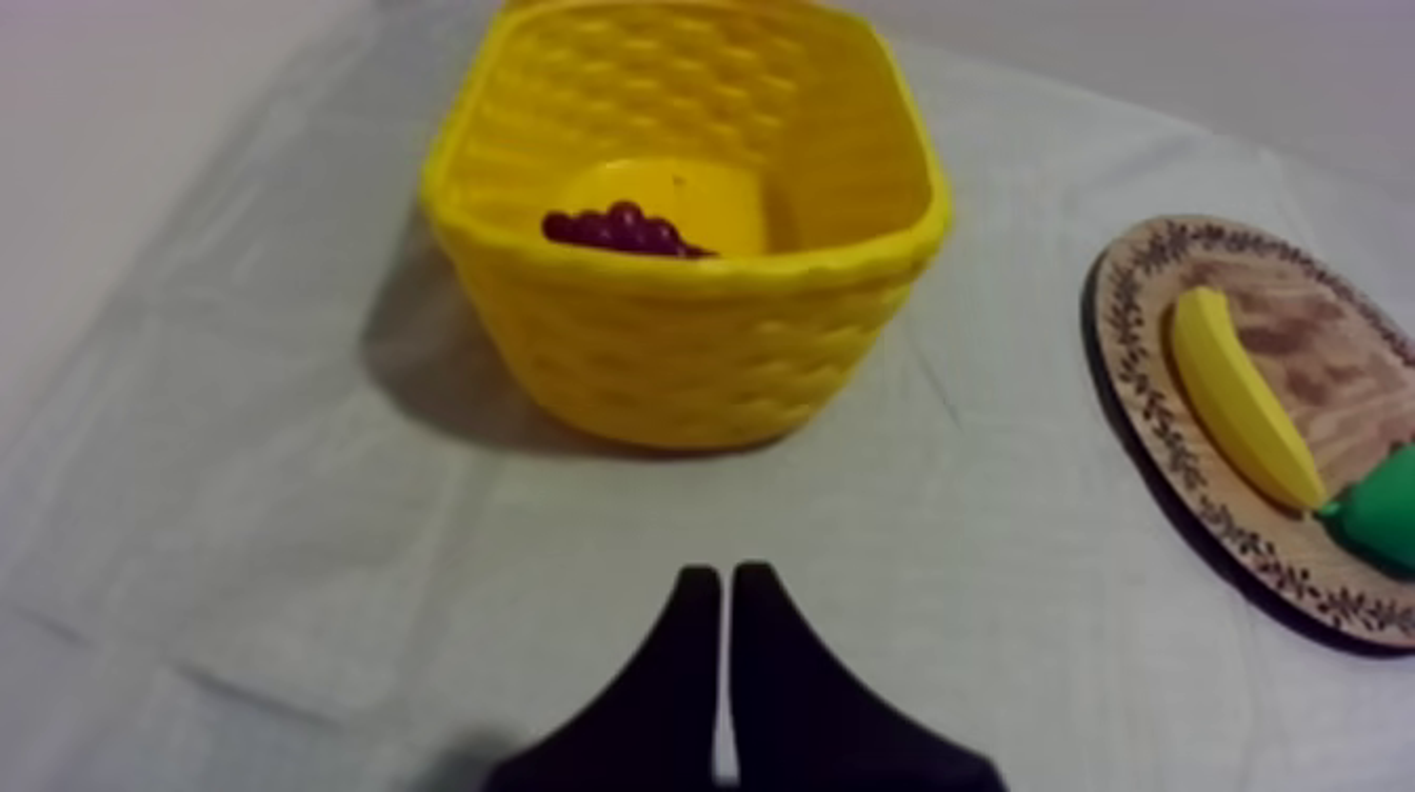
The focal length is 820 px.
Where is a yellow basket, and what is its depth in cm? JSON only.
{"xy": [685, 367], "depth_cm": 27.6}
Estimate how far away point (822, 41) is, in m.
0.382
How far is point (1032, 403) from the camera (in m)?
0.367
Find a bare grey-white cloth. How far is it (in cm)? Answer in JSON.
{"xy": [253, 527], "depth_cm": 29.1}
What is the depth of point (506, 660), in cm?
26.7
